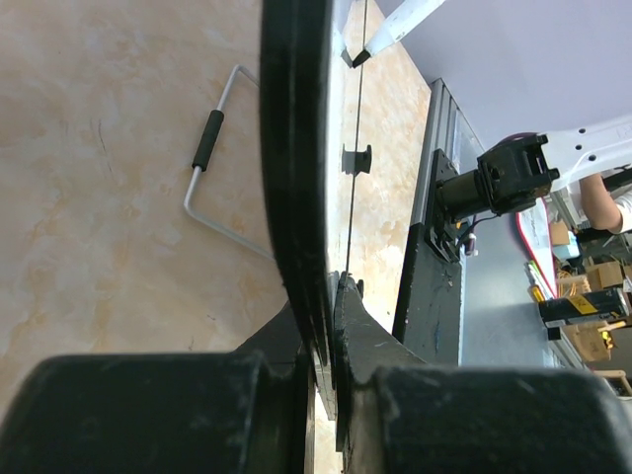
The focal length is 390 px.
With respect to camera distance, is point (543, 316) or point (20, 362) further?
point (543, 316)

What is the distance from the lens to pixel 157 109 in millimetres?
259

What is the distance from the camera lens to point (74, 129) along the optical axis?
0.706 ft

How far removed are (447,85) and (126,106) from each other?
0.678m

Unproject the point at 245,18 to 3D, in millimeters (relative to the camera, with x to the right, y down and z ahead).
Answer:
(-70, -202, 352)

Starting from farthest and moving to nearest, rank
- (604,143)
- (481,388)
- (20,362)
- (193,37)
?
1. (604,143)
2. (193,37)
3. (20,362)
4. (481,388)

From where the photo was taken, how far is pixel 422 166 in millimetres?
580

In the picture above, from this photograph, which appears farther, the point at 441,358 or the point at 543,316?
the point at 543,316

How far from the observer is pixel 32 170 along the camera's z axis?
0.639 ft

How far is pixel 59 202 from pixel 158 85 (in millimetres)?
111

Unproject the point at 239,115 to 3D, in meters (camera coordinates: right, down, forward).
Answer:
(-0.067, -0.100, 0.315)

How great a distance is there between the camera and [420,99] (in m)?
0.637

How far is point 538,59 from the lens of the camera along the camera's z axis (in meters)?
0.691

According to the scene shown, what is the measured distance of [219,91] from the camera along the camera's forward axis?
1.003ft

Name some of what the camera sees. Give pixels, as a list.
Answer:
- bent wire handle (210,146)

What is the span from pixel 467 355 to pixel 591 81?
1.874 ft

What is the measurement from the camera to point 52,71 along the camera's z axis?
215 millimetres

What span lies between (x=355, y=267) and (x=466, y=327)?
0.245 metres
